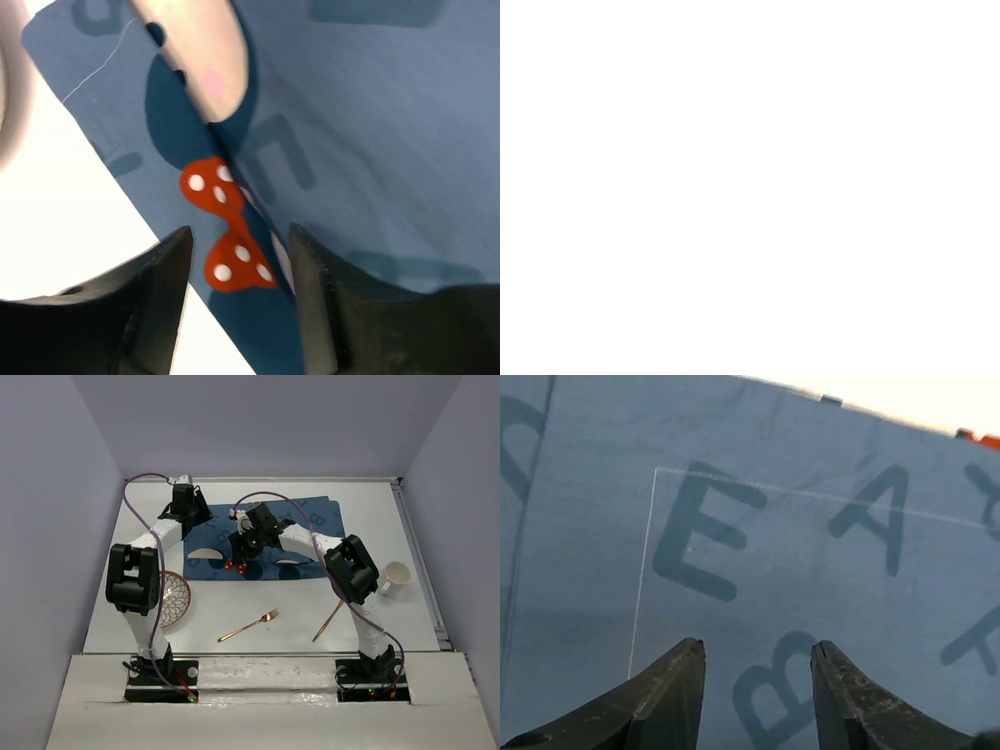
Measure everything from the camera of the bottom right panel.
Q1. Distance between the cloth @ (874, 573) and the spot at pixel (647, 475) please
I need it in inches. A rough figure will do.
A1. 5in

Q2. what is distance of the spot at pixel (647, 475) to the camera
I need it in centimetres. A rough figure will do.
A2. 22cm

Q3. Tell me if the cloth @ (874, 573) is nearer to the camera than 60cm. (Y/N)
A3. Y

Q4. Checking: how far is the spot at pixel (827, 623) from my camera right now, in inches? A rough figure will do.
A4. 10in

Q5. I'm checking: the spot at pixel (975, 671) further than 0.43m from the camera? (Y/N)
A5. N

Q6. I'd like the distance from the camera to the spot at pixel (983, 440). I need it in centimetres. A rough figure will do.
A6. 29cm

